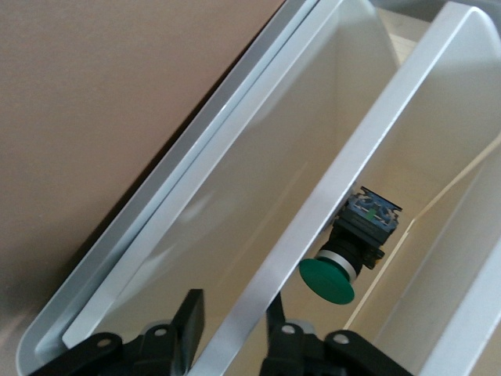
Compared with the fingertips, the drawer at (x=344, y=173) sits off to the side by 5.1 centimeters to the right.
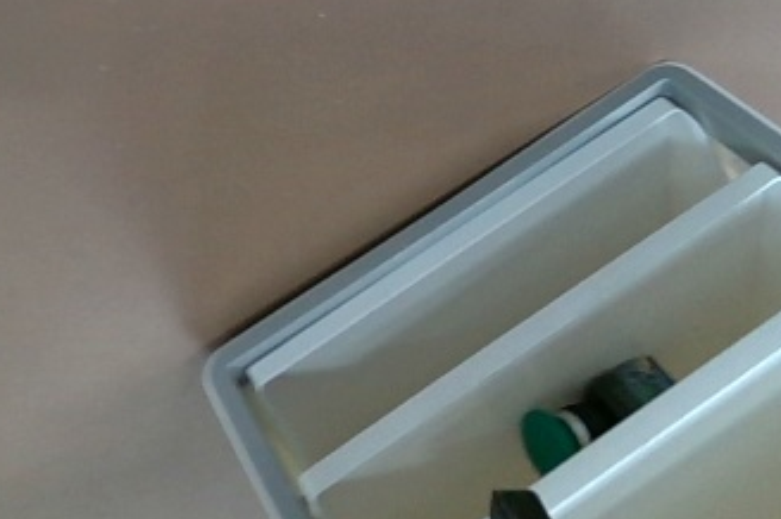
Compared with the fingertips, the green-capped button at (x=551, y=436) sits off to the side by 13.9 centimeters to the right.
